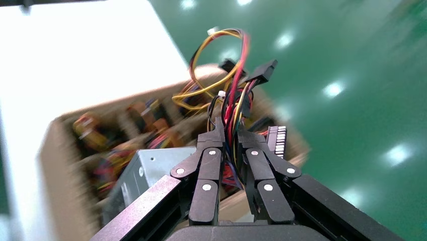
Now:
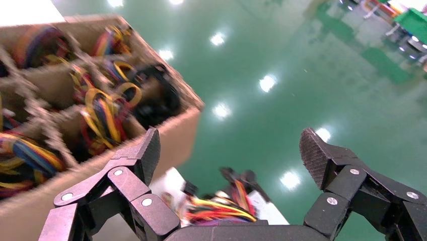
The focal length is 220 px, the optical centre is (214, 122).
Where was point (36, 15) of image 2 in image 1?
[154, 47]
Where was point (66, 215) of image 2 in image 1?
on the gripper
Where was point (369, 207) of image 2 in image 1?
on the gripper
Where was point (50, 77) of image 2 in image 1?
[191, 121]
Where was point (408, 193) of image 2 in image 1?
on the gripper
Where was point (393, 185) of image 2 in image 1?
on the gripper
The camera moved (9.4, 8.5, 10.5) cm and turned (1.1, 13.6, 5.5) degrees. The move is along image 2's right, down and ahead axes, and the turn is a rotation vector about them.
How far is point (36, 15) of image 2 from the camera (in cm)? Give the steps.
Match in image 1: (154, 47)
Lens distortion: small
Without the rotation = (154, 47) rotated by (-1.1, -13.6, -5.5) degrees = (86, 53)
Disparity in x = 86 − 36 = 50 px
Pixels from centre = 86 − 214 = -128 px
Depth = (focal length × move right − pixels from centre × move ahead) ÷ disparity = (220 × 9.4 − (-128) × 10.5) ÷ 50 = (2068 − (-1344)) ÷ 50 = 3412 ÷ 50 = 68.2 cm
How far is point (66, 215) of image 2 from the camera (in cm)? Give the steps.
Match in image 1: it moves with the camera, so can't triangulate
Depth ≈ 7.7 cm
